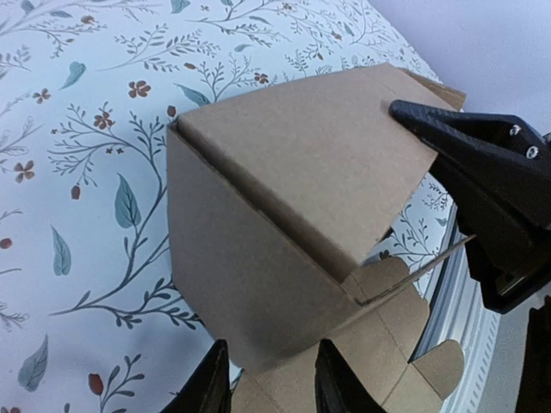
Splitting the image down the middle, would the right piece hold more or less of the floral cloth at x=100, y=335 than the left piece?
less

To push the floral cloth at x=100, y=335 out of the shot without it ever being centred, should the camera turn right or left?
right

